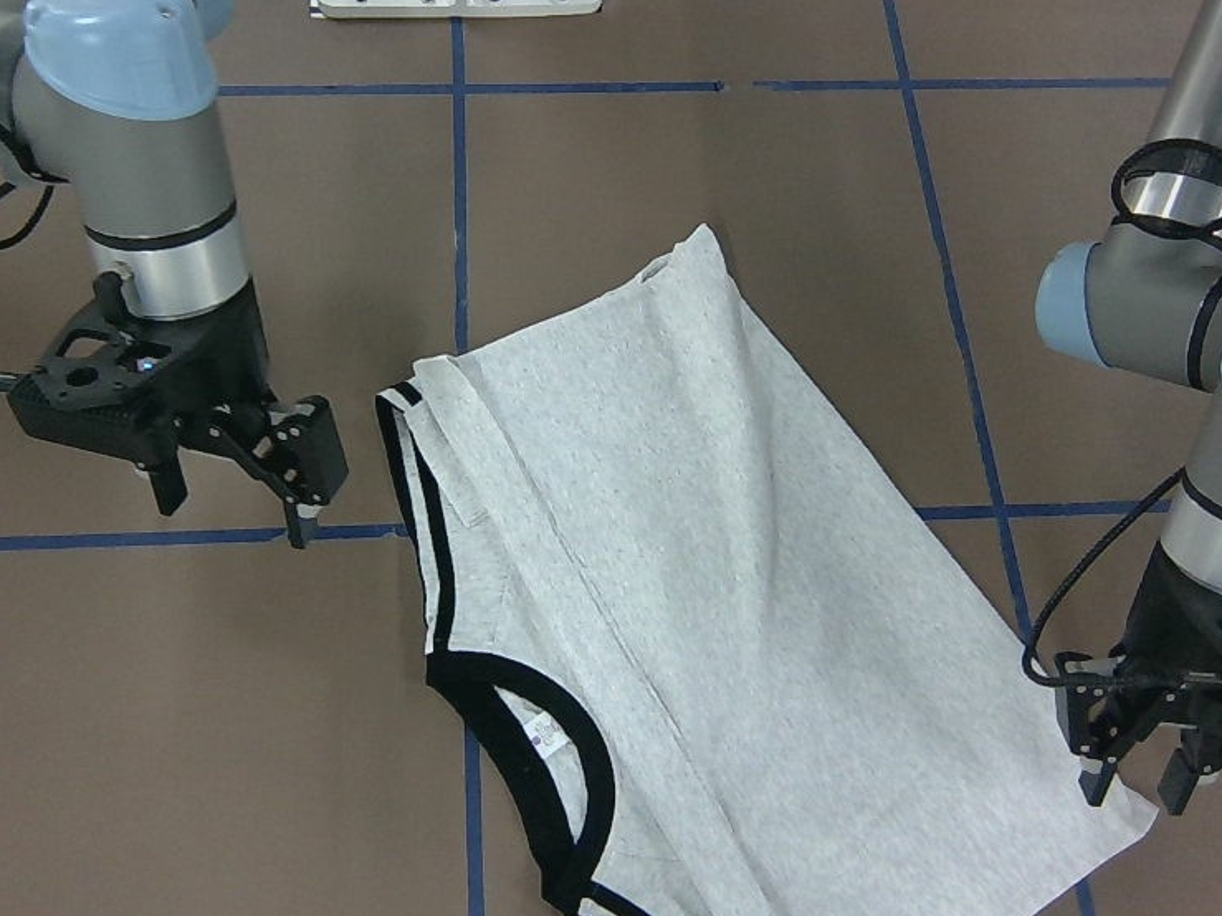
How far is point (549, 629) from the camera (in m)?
0.80
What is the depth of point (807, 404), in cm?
87.7
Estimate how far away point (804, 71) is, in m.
1.02
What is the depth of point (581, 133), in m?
0.99
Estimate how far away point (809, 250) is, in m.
0.95
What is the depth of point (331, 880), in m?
0.73
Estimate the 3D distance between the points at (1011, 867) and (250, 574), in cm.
54.3
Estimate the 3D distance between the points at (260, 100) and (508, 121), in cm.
21.5
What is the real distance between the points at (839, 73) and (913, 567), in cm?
45.8
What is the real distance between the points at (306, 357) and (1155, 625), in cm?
59.9
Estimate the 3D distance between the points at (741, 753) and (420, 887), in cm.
22.8
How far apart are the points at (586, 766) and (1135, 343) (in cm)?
44.2
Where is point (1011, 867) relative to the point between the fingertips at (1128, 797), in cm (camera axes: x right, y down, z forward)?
-6.5, 5.2, 2.1
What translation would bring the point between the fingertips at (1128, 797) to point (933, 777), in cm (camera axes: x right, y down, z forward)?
-10.3, 0.6, 5.4
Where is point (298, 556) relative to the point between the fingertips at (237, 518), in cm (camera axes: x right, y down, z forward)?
1.4, 4.1, 11.1
